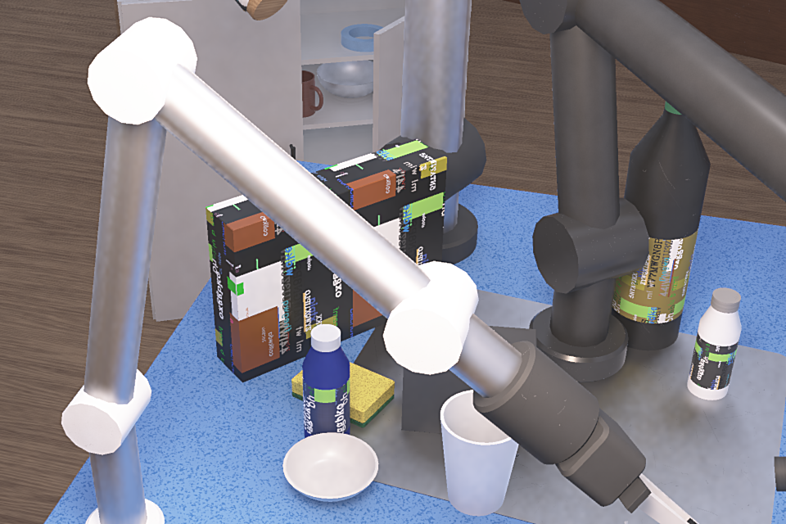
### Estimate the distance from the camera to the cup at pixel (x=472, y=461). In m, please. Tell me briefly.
I'd say 1.11 metres.

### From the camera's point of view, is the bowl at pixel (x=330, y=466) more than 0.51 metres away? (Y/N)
Y

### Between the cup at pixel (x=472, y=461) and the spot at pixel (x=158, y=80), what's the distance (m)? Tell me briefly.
0.50 metres or so.

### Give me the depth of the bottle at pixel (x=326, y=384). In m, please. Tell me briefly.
Maybe 1.19 metres.

